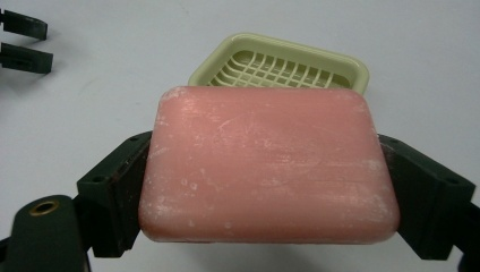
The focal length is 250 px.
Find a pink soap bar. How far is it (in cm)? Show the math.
Pixel: (267, 172)
Edge pixels: (148, 164), (387, 166)
Size in the image = sqrt((387 - 148)^2 + (166 - 164)^2) = 239 px
Real size: about 7.1 cm
Depth = focal length * real size / size in the image = 250 * 7.1 / 239 = 7.4 cm
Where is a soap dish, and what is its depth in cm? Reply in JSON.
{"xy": [254, 60], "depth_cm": 21.8}
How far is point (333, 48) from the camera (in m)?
0.241
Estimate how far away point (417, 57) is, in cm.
22.1
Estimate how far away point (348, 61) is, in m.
0.183
